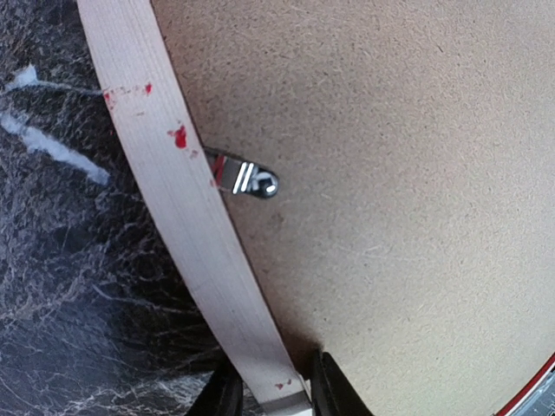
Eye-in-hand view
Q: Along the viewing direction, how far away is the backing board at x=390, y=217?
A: 9.1 cm
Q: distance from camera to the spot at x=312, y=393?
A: 8.8 cm
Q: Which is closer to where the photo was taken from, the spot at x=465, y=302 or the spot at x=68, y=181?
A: the spot at x=68, y=181
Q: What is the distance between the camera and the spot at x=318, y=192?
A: 8.4 cm
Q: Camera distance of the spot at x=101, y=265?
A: 7.8 cm
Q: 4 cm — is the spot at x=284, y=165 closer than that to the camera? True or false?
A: false
